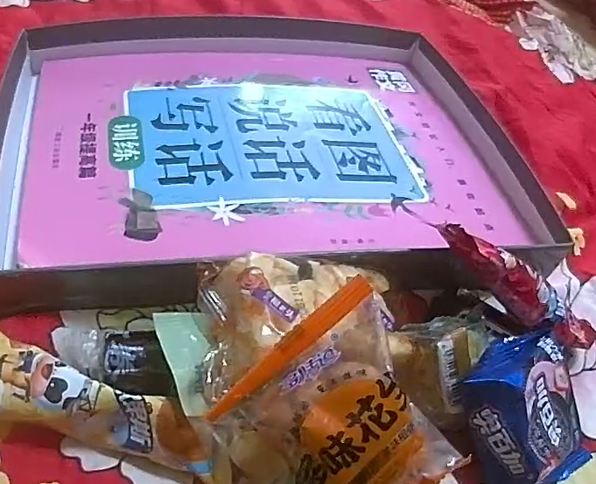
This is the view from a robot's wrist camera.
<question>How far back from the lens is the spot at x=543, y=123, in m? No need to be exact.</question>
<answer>0.42 m</answer>
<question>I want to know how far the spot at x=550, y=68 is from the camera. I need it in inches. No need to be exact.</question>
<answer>20 in</answer>
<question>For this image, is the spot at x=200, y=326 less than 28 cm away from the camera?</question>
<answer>Yes</answer>
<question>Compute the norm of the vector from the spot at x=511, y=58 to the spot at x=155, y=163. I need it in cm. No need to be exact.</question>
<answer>38 cm</answer>
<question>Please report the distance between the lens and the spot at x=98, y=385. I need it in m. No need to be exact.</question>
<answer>0.17 m</answer>
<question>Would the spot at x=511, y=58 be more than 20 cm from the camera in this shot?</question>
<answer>Yes</answer>
